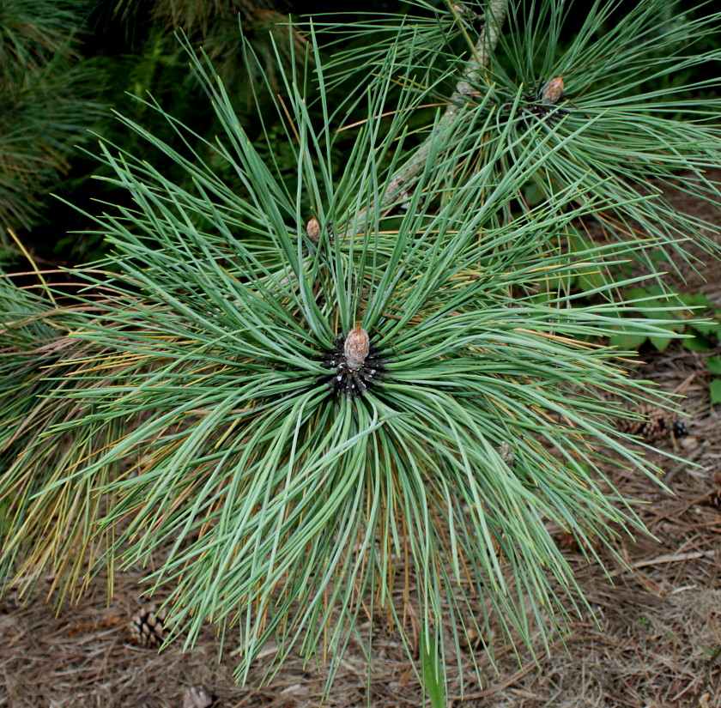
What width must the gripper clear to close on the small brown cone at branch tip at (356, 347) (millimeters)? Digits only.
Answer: 13
